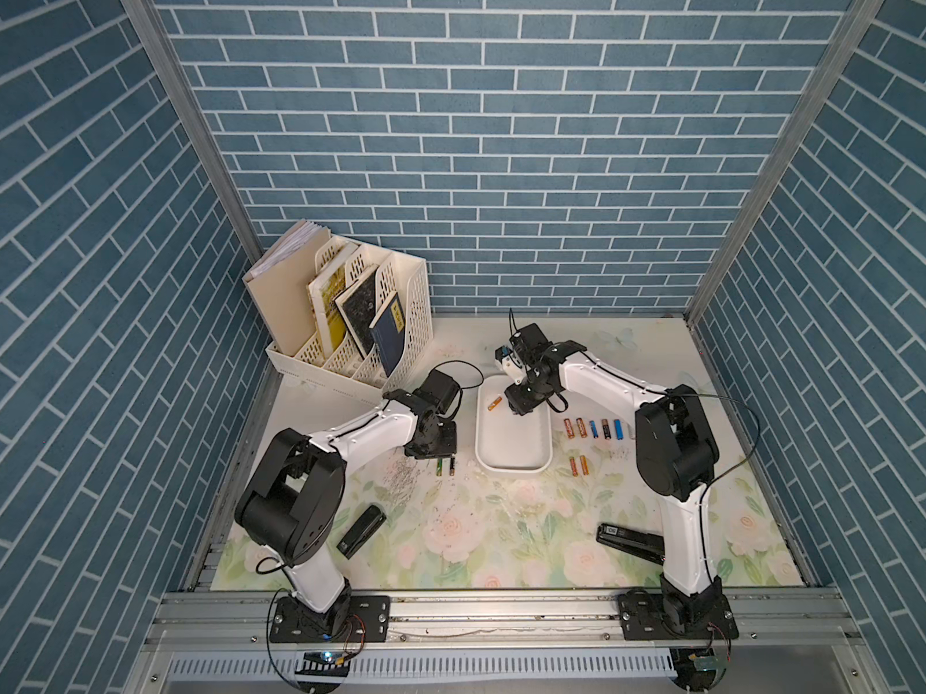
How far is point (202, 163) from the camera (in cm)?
89.0
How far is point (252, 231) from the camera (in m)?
1.038
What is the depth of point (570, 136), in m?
0.882
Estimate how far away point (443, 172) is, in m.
0.945
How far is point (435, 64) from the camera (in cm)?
78.0
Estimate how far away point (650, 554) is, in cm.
81.5
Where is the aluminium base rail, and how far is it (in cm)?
(202, 621), 76.3 cm
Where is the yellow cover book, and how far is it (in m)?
(322, 291), 0.916 m
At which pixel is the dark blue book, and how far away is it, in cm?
(388, 333), 99.6 cm
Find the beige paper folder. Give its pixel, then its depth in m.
(276, 283), 0.904 m
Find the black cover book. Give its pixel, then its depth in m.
(355, 306), 0.993 m
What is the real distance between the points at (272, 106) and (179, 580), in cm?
94.1
